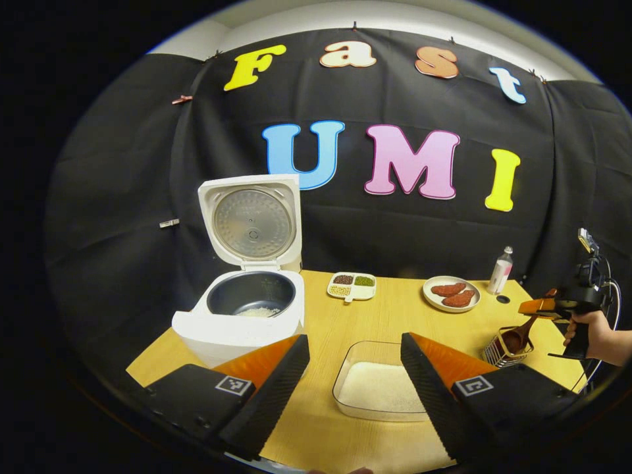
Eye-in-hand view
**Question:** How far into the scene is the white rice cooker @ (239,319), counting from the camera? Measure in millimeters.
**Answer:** Estimated at 294 mm.

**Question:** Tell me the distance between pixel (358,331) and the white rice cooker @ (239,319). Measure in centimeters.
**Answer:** Around 31.9 cm, point to point.

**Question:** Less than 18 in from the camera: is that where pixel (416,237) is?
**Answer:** no

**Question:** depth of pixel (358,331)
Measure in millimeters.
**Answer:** Roughly 478 mm from the viewpoint.

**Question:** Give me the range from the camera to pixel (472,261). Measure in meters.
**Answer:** Maybe 0.712 m.

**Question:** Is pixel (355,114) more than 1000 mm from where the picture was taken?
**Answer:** no

